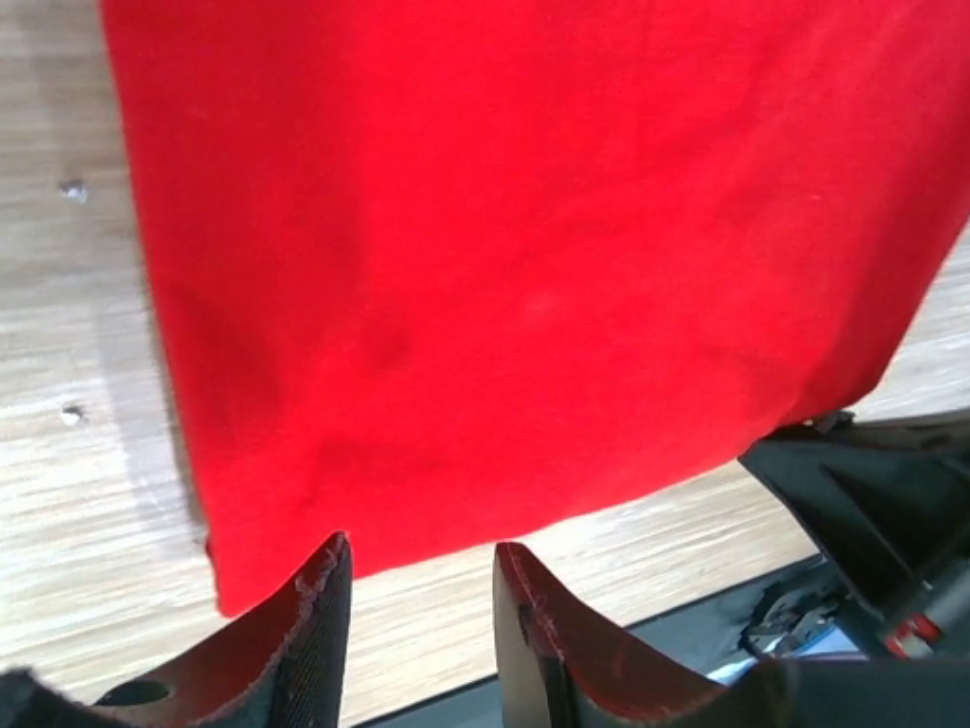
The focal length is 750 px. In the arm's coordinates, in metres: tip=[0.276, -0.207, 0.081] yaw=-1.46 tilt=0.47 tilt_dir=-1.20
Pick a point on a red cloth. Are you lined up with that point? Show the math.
Red cloth: pixel (499, 264)
Spot straight below the gripper: (329, 392)
Offset right in the image ≈ 0.043 m
Offset up in the image ≈ 0.028 m
Image right, in the arm's axes = (cos(yaw), sin(yaw)) = (cos(-1.46), sin(-1.46)) = (0.111, -0.994)
Image up, in the arm's axes = (-sin(yaw), cos(yaw)) = (0.994, 0.111)
Move = offset right × image right + offset up × image up = 0.043 × (0.111, -0.994) + 0.028 × (0.994, 0.111) = (0.033, -0.040) m
New position = tip + move = (0.276, -0.207) + (0.033, -0.040) = (0.309, -0.247) m
Distance to move = √(0.033² + (-0.040)²) = 0.052 m
Lined up (within 0.02 m)? 0.052 ≥ 0.02, so no
